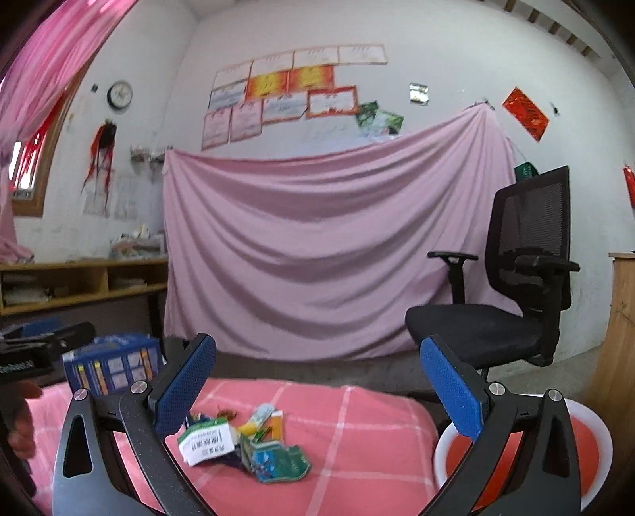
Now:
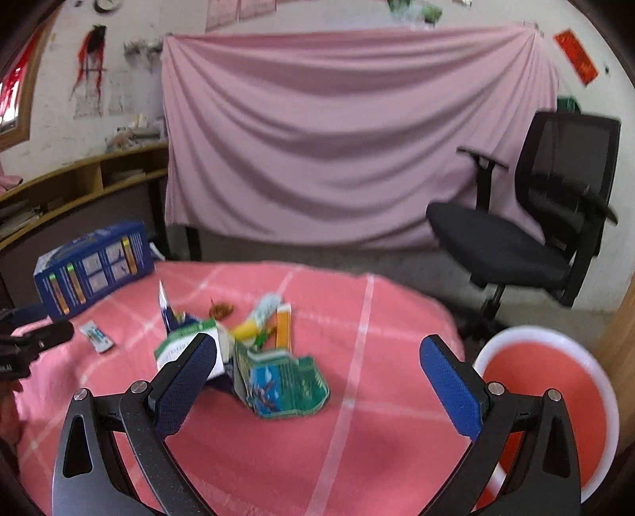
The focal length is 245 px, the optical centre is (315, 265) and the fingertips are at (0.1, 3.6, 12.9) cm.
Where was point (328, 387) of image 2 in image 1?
[310, 463]
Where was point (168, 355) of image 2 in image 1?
[189, 441]
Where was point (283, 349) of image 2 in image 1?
[276, 440]
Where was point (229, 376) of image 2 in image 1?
[237, 455]
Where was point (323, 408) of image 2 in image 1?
[306, 475]
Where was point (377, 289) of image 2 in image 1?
[353, 397]
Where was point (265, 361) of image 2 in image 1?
[263, 448]
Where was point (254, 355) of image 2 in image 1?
[255, 444]
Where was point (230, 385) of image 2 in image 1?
[238, 461]
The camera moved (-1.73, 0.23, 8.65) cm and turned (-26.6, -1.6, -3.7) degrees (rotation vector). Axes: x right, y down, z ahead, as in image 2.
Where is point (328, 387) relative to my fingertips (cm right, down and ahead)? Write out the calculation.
Match in image 1: (310, 463)
Lens distortion: too large to triangulate
Depth ≈ 16.5 cm
Right of the camera ≈ 1.0 cm
Down from the camera ≈ 9.1 cm
From the fingertips = (right, down, depth) − fingertips = (1.0, 9.1, 16.5) − (0.1, 3.6, 12.9) = (0.9, 5.5, 3.6) cm
If I closed now, would that point be between the fingertips? no
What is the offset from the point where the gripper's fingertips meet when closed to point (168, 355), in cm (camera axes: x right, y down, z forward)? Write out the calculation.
Match in image 1: (189, 441)
Lens distortion: too large to triangulate
Depth ≈ 15.3 cm
Right of the camera ≈ -11.2 cm
Down from the camera ≈ 6.9 cm
From the fingertips = (right, down, depth) − fingertips = (-11.2, 6.9, 15.3) − (0.1, 3.6, 12.9) = (-11.3, 3.3, 2.4) cm
If I closed now, would that point be between the fingertips? no
